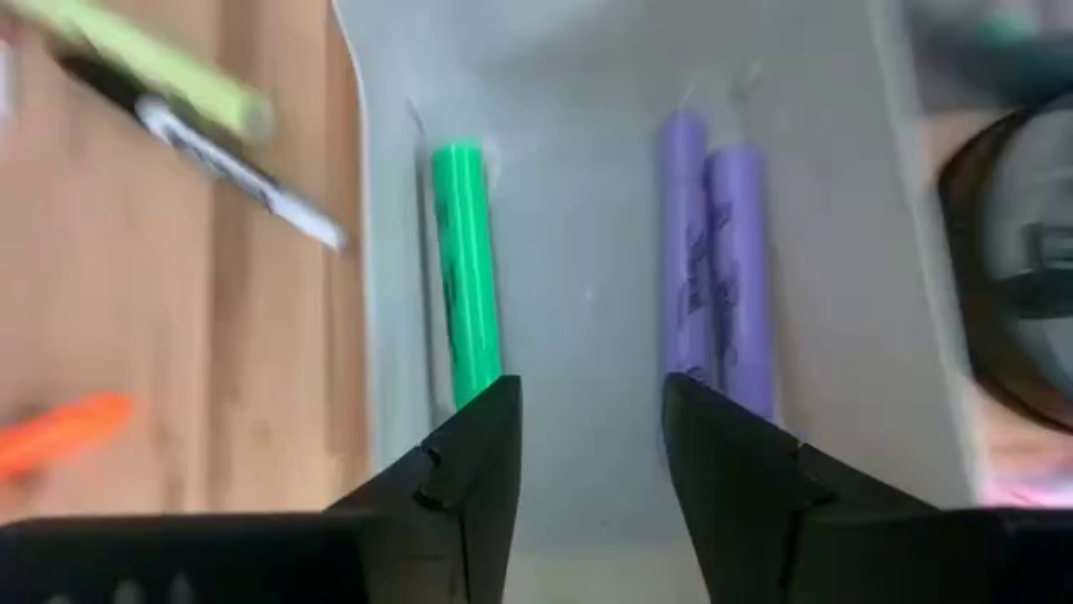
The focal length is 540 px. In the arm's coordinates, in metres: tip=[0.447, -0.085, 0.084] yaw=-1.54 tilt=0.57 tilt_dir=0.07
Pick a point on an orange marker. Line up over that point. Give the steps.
Orange marker: at (79, 425)
Where the gripper would land: (580, 404)
Gap right in the picture ≈ -0.175 m
Gap up in the picture ≈ -0.009 m
Picture right, in the arm's axes = (cos(yaw), sin(yaw)) = (cos(-1.54), sin(-1.54)) = (0.031, -1.000)
Picture up, in the arm's axes = (-sin(yaw), cos(yaw)) = (1.000, 0.031)
Move = gap right · picture right + gap up · picture up = -0.175 · (0.031, -1.000) + (-0.009) · (1.000, 0.031) = (-0.014, 0.175) m
New position = tip + move = (0.447, -0.085) + (-0.014, 0.175) = (0.433, 0.090) m
Length of the move = √((-0.014)² + 0.175²) = 0.176 m
Lined up before the move (within 0.02 m)? 0.176 ≥ 0.02, so no
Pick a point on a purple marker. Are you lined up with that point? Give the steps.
Purple marker: at (688, 309)
Where the gripper would land: (580, 404)
Gap right in the picture ≈ 0.036 m
Gap up in the picture ≈ 0.031 m
Picture right, in the arm's axes = (cos(yaw), sin(yaw)) = (cos(-1.54), sin(-1.54)) = (0.031, -1.000)
Picture up, in the arm's axes = (-sin(yaw), cos(yaw)) = (1.000, 0.031)
Move = gap right · picture right + gap up · picture up = 0.036 · (0.031, -1.000) + 0.031 · (1.000, 0.031) = (0.032, -0.035) m
New position = tip + move = (0.447, -0.085) + (0.032, -0.035) = (0.479, -0.120) m
Length of the move = √(0.032² + (-0.035)²) = 0.047 m
Lined up (within 0.02 m)? 0.047 ≥ 0.02, so no
